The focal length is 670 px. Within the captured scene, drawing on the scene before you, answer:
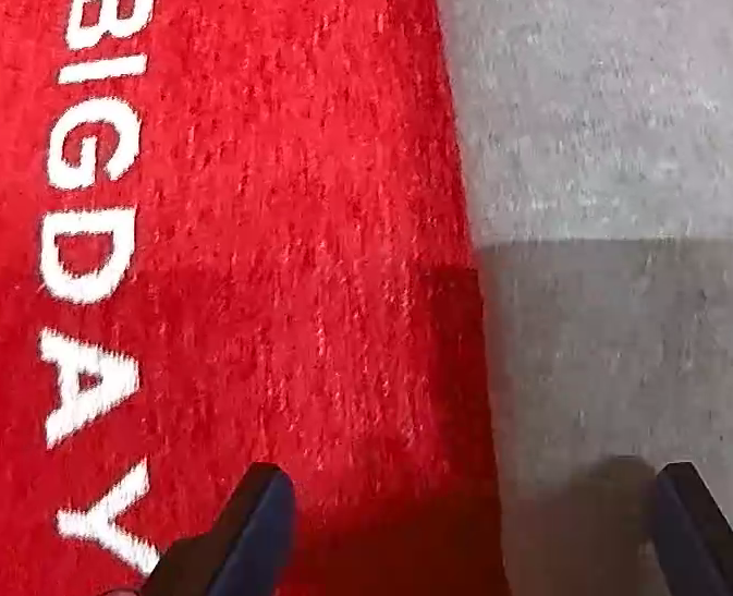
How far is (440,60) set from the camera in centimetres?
20.5

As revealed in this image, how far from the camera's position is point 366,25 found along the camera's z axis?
0.687ft

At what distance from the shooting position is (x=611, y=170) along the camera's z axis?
143 millimetres

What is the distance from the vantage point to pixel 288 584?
0.19 meters

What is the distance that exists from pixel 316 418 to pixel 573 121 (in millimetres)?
108

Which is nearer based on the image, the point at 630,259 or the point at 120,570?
the point at 630,259

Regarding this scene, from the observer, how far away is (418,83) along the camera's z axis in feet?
0.67

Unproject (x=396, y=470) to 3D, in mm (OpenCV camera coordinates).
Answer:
(8, 49, 189)

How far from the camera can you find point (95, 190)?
20.9 cm

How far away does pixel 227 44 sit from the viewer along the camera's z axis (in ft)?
0.70

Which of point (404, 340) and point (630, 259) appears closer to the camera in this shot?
point (630, 259)

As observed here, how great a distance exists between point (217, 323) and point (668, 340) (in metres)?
0.13

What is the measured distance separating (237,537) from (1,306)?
157mm

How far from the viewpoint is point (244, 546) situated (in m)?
0.10

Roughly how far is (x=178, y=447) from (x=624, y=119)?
0.15m

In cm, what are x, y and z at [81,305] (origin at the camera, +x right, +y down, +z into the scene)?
(-9.2, 0.3, 20.3)

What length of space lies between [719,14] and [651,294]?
8.6 centimetres

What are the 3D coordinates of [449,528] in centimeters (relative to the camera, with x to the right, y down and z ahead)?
(2.3, 6.7, 18.6)

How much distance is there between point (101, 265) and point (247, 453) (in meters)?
0.07

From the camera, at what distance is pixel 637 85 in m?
0.15
